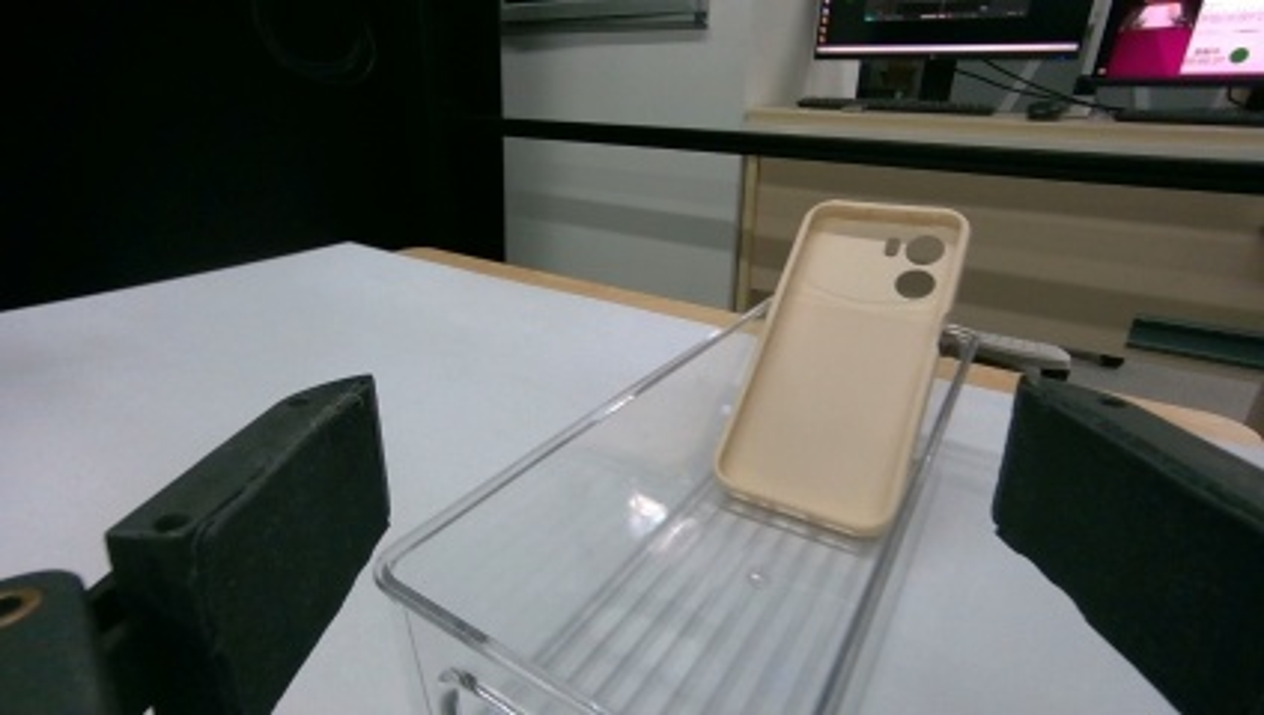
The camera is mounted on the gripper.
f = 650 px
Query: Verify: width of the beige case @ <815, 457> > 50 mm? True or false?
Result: true
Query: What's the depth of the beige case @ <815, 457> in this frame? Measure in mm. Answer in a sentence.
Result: Measured from the camera, the beige case @ <815, 457> is 284 mm away.
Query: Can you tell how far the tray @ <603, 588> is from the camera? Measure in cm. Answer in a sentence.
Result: Measured from the camera, the tray @ <603, 588> is 23.8 cm away.
